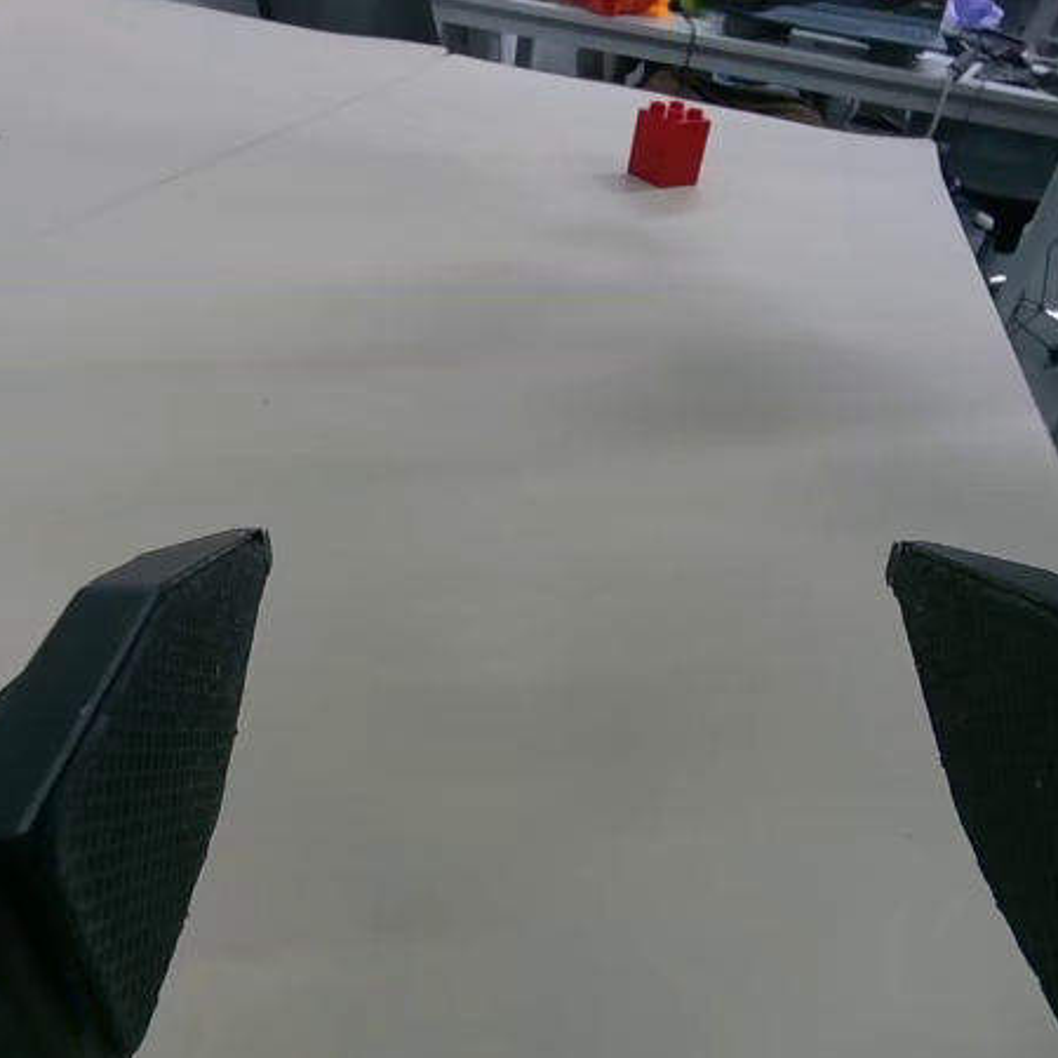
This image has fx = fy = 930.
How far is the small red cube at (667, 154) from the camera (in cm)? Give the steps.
True size ~ 4.7 cm
Endpoints: (661, 187), (678, 101)
Size in the image = sqrt((678 - 661)**2 + (187 - 101)**2) = 88 px
Distance from the camera = focal length * true size / size in the image = 930 * 4.7 / 88 = 49.7 cm
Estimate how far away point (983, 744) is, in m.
0.083
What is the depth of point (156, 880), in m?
0.071
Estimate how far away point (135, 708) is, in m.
0.067
